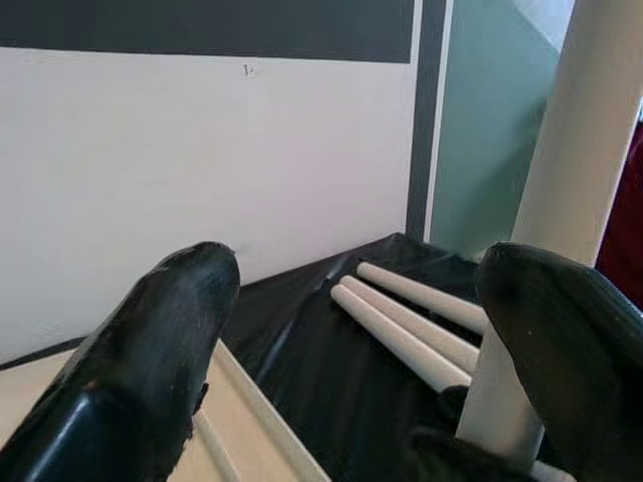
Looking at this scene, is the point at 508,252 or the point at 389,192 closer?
the point at 508,252

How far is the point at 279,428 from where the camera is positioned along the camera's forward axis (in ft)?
1.40

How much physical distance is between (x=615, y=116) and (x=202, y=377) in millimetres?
133

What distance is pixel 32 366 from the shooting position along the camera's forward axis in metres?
0.51

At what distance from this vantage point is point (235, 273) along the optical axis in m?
0.10

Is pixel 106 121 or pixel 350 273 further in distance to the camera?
pixel 350 273

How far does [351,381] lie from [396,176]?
529 mm

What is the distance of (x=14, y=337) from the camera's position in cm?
49.3

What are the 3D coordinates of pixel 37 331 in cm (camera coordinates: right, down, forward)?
(-36.0, 11.6, 50.9)

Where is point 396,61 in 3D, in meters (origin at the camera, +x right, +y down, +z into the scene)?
(0.148, -0.367, 0.838)

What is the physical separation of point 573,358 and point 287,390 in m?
0.48

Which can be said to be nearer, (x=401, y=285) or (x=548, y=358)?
(x=548, y=358)

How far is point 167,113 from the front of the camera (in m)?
0.55

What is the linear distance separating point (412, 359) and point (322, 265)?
1.136ft

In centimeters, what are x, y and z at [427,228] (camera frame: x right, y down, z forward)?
(26.5, -2.9, 105.0)

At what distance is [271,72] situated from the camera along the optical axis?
64.4cm

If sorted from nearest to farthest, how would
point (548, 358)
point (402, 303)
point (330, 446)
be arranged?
point (548, 358) → point (330, 446) → point (402, 303)

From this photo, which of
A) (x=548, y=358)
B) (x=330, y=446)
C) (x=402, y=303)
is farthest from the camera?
(x=402, y=303)

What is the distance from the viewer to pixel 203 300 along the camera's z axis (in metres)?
0.08

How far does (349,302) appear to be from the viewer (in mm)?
655

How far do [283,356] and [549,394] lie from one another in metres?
0.54

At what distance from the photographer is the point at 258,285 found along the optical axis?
2.417 ft

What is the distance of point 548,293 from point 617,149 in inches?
3.01
